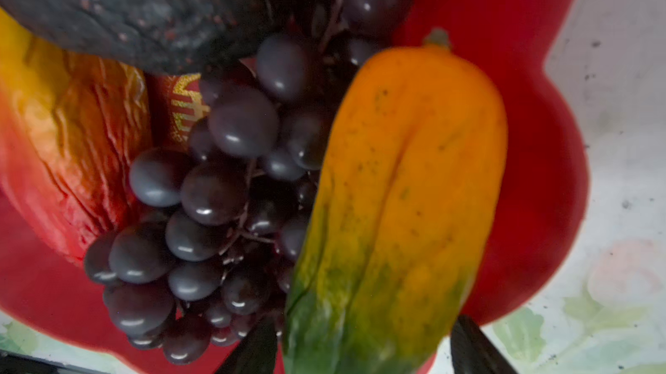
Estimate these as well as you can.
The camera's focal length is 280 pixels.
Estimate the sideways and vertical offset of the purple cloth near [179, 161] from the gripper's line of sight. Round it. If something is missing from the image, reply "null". null
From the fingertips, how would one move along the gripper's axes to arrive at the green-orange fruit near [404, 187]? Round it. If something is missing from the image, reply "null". About 1 cm right, 6 cm up and 1 cm back.
